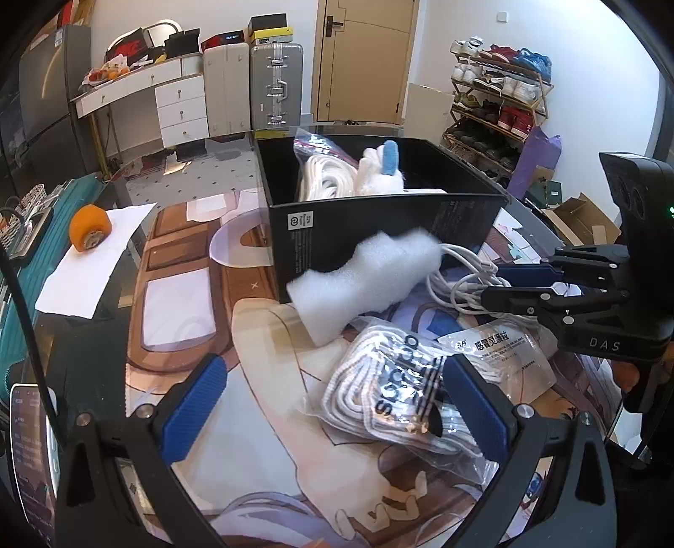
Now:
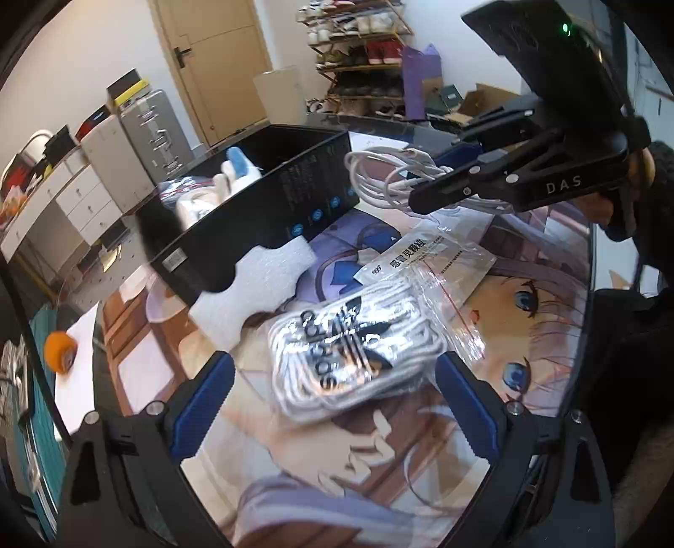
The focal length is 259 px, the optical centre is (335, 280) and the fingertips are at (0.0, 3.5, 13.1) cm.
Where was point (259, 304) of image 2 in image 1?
[371, 305]
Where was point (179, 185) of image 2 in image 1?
[316, 142]
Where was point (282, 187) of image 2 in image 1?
[435, 214]
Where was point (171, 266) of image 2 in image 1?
[293, 224]
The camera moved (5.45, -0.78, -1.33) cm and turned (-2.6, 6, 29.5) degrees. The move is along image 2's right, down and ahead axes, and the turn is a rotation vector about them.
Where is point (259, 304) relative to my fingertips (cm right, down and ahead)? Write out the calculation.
Match in image 1: (371, 305)
Lens distortion: small
Without the rotation = (371, 305) rotated by (2.6, -6, -29.5) degrees = (349, 280)
Parallax in x = 349 - 259 = 90 px
Pixels from centre = 349 - 335 = 14 px
Depth = (focal length * move right - pixels from centre * move ahead) / parallax = (259 * 5.45 - 14 * (-1.33)) / 90 = (1411.55 - (-18.62)) / 90 = 1430.17 / 90 = 15.9 cm
Right of the camera: about -4.8 cm
Down from the camera: about 1.6 cm
From the fingertips = (right, down, depth) - fingertips = (-4.8, 1.6, 15.9) - (0.0, 3.5, 13.1) = (-4.8, -1.9, 2.8) cm
Between the fingers? no
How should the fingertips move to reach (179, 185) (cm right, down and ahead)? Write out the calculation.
Match in image 1: (316, 142)
Lens distortion: too large to triangulate
Depth: about 19.2 cm
Right of the camera: about -14.1 cm
Down from the camera: about -8.6 cm
From the fingertips = (right, down, depth) - fingertips = (-14.1, -8.6, 19.2) - (0.0, 3.5, 13.1) = (-14.1, -12.1, 6.1) cm
Between the fingers? no
